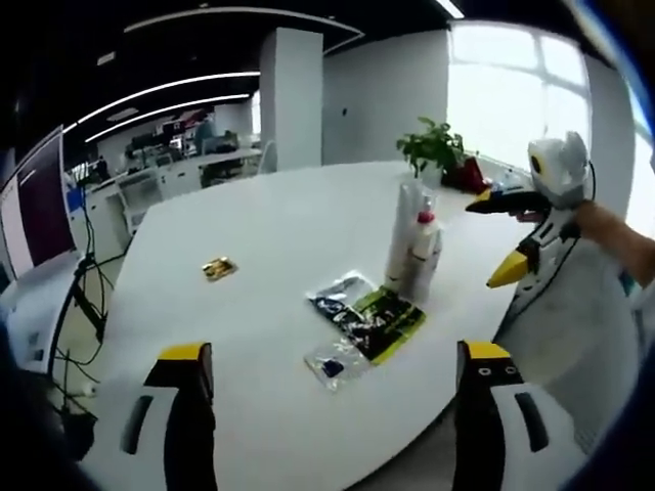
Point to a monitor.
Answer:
(37, 204)

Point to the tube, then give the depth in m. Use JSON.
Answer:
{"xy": [403, 232], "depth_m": 0.289}

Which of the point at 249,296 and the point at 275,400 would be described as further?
the point at 249,296

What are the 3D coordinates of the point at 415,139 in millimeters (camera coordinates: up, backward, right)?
(529, -938, 416)

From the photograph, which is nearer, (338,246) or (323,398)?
(323,398)

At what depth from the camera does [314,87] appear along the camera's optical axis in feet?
8.048

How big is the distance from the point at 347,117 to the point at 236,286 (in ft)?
11.600

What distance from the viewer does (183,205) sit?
2.444 feet

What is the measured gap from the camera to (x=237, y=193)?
81.6 cm

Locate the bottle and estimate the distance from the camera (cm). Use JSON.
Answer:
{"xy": [425, 255], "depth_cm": 28.9}

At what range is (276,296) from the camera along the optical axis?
13.47 inches

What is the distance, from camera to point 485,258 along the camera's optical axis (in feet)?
1.420

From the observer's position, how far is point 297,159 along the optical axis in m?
2.916

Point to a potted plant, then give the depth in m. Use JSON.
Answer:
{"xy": [436, 149], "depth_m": 0.883}

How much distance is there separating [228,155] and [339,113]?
2056mm

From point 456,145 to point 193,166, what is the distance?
7.730ft

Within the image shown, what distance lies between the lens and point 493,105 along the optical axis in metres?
1.429

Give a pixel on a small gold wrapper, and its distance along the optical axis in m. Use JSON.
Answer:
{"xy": [218, 268], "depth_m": 0.399}

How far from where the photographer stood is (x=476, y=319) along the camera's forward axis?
28.3cm

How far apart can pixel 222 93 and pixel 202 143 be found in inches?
93.34

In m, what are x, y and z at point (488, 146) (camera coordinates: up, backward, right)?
(1.055, -1.693, 1.678)

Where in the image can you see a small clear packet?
(332, 365)

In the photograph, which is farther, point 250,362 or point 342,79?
point 342,79
